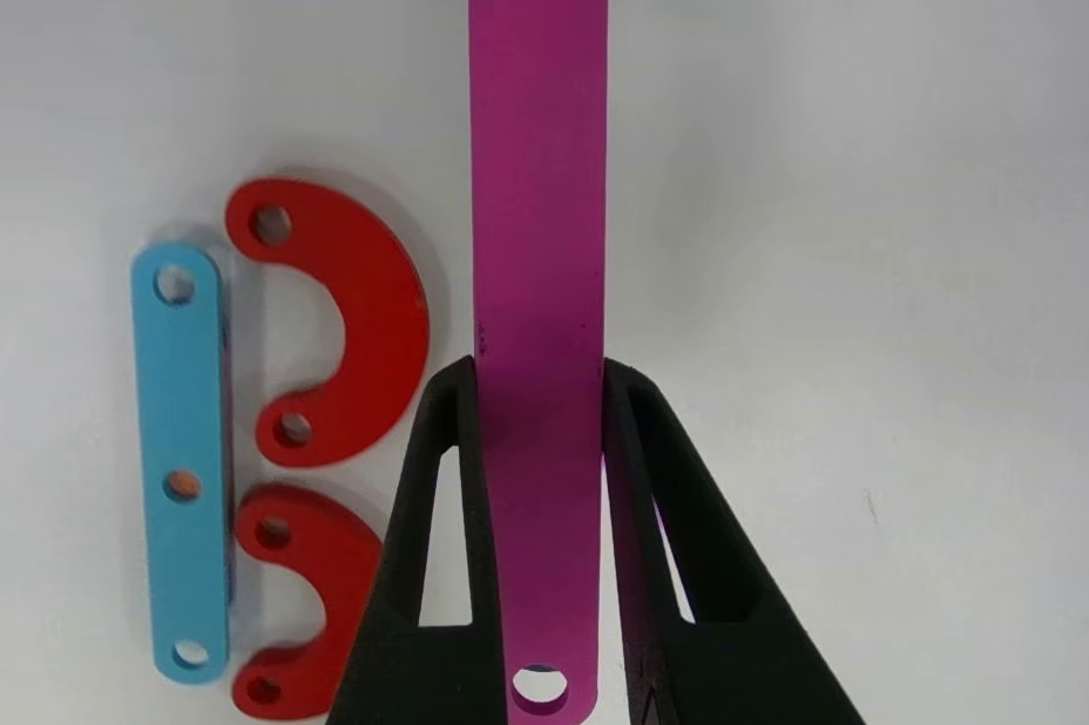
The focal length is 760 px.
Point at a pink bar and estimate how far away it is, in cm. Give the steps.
Position in the image: (540, 236)
Edge pixels: (475, 367), (603, 367)
Span in pixels = 603 - 475 = 128 px
Actual span ≈ 2.1 cm
Distance from the camera = focal length · actual span / span in pixels = 760 · 2.1 / 128 = 12.5 cm
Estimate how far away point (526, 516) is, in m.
0.131
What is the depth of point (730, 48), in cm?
17.2
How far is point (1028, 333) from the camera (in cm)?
19.3
